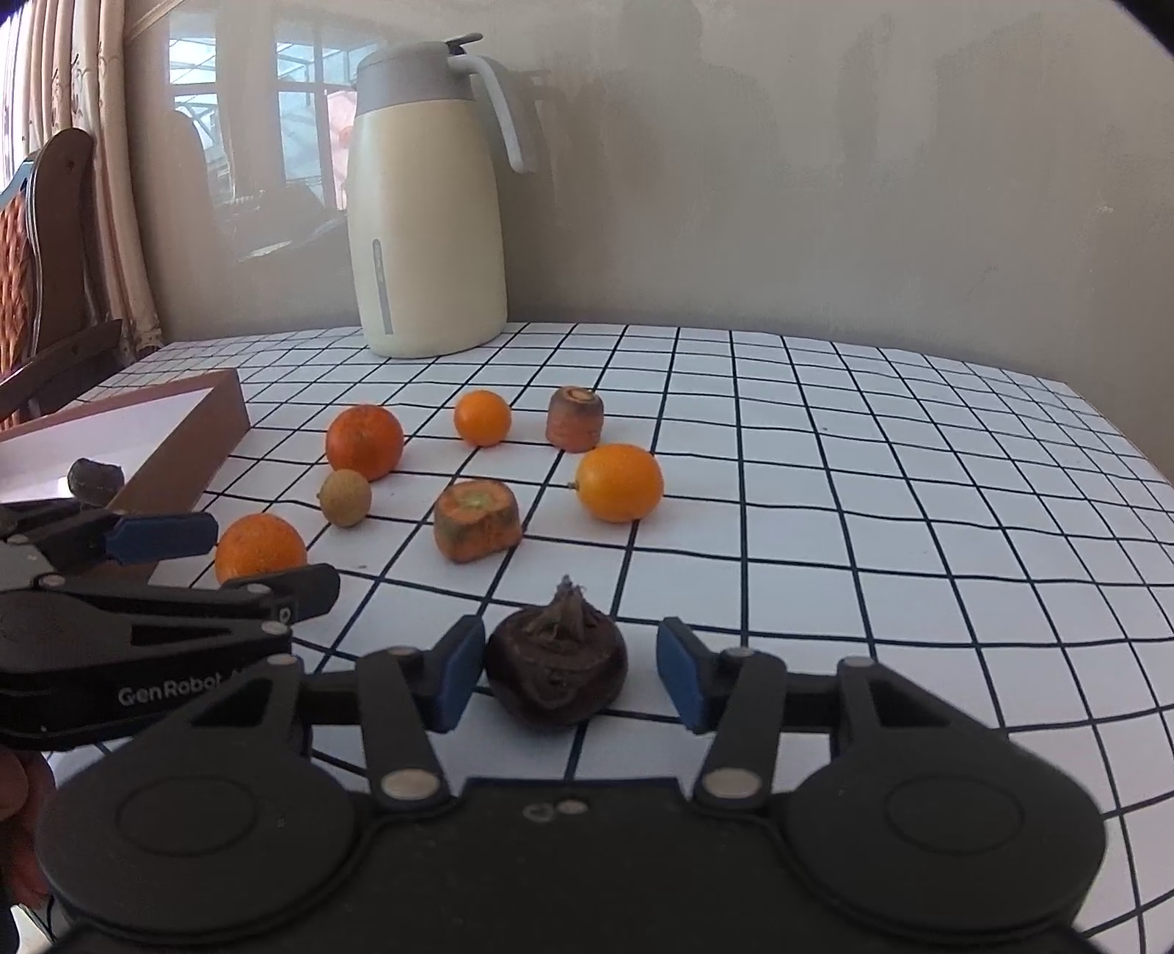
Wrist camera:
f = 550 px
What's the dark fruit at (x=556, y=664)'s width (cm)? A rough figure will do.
4 centimeters
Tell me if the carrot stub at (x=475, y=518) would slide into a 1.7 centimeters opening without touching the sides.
no
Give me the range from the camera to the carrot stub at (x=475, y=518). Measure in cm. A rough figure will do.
21 centimeters
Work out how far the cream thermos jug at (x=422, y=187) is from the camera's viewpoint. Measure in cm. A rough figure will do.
36 centimeters
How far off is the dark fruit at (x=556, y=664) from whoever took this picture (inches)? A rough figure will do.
5 inches
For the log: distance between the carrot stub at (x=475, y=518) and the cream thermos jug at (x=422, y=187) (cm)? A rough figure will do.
30 centimeters
